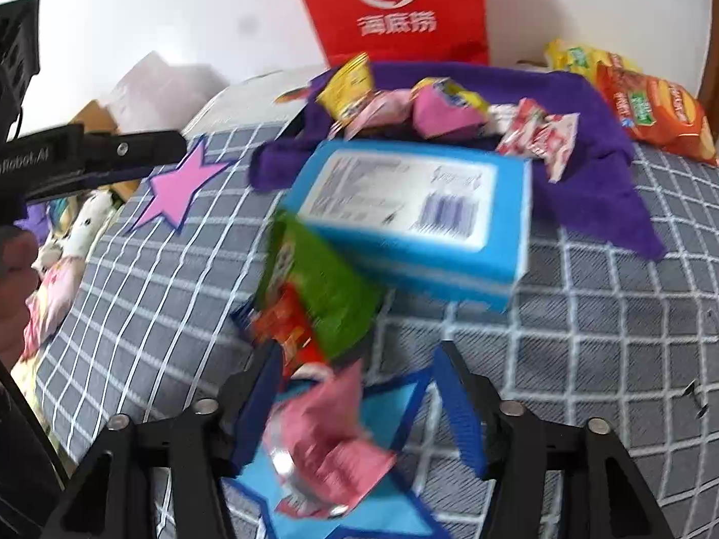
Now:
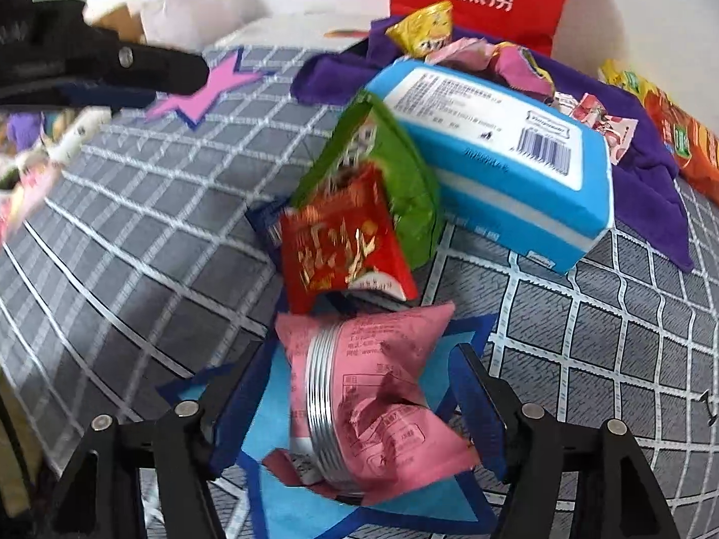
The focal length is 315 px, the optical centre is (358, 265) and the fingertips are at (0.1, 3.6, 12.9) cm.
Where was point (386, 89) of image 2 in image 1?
[303, 194]
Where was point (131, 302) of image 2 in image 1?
[161, 395]
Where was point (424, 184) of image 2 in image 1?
[338, 283]
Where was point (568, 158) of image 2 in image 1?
[472, 215]
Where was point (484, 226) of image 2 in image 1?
[416, 289]
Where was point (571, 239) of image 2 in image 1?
[493, 287]
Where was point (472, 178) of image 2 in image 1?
[388, 257]
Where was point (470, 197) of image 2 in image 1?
[393, 271]
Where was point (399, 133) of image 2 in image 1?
[311, 244]
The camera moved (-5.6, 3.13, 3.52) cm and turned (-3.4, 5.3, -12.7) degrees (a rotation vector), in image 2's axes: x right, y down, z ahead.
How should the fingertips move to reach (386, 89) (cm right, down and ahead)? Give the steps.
Match in image 1: (303, 194)
Lens distortion: large, but it has little effect on this depth
Corrected for the turn = (303, 194) rotated by (3.4, -5.3, 12.7) degrees = (291, 159)
Shift in x = 291 - 386 = -95 px
Pixels from centre = 291 - 358 = -67 px
Depth = (focal length * move right - pixels from centre * move ahead) / shift = (315 * (-5.6) - (-67) * 3.52) / (-95) = (-1764 - (-235.84)) / (-95) = -1528.16 / (-95) = 16.1 cm
Right of the camera ~ 1.6 cm
Down from the camera ~ -10.3 cm
From the fingertips = (right, down, depth) - fingertips = (1.6, -10.3, 16.1) - (0.1, 3.6, 12.9) = (1.5, -13.9, 3.2) cm
Between the fingers? no
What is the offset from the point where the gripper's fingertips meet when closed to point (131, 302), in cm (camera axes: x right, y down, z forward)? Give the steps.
Match in image 1: (161, 395)
Lens distortion: too large to triangulate
Estimated depth ~ 15.4 cm
Right of the camera ~ -13.9 cm
Down from the camera ~ 2.2 cm
From the fingertips = (right, down, depth) - fingertips = (-13.9, 2.2, 15.4) - (0.1, 3.6, 12.9) = (-14.0, -1.4, 2.5) cm
Between the fingers? no
